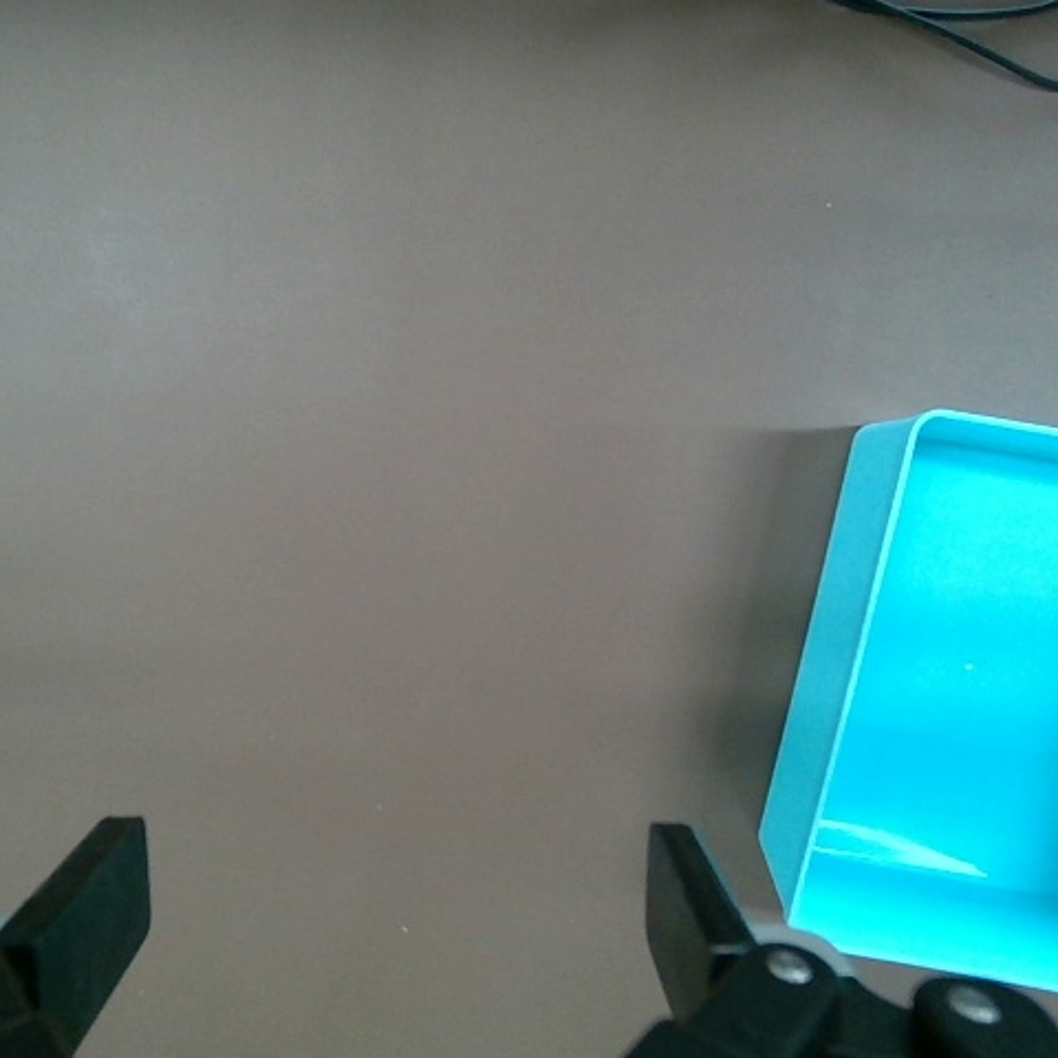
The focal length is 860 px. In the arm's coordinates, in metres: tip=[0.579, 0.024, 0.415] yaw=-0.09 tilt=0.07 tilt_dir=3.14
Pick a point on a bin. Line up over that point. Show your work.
Bin: at (821, 708)
Going straight down, the gripper lands at: (482, 544)
Offset right in the picture: about 0.205 m
Offset up in the picture: about -0.092 m
Picture right, in the arm's axes = (cos(yaw), sin(yaw)) = (cos(-0.09), sin(-0.09)) = (0.996, -0.090)
Picture up, in the arm's axes = (-sin(yaw), cos(yaw)) = (0.090, 0.996)
Move = offset right * picture right + offset up * picture up = 0.205 * (0.996, -0.090) + (-0.092) * (0.090, 0.996) = (0.196, -0.110) m
New position = tip + move = (0.579, 0.024) + (0.196, -0.110) = (0.775, -0.086) m
Distance to move = sqrt(0.196^2 + (-0.110)^2) = 0.225 m
Lined up before moving (within 0.02 m)? 0.225 >= 0.02, so no
